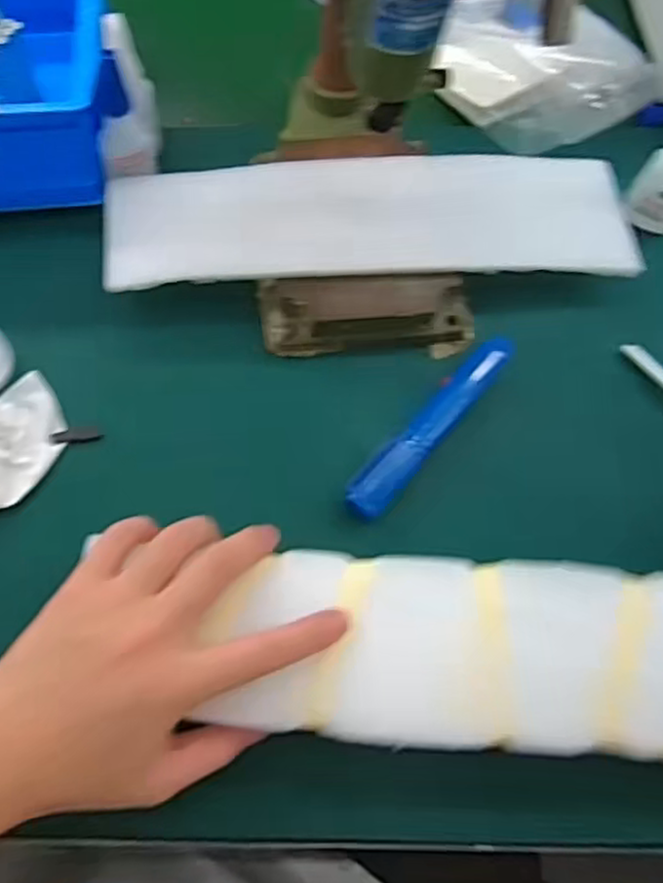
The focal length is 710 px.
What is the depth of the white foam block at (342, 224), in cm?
45.8
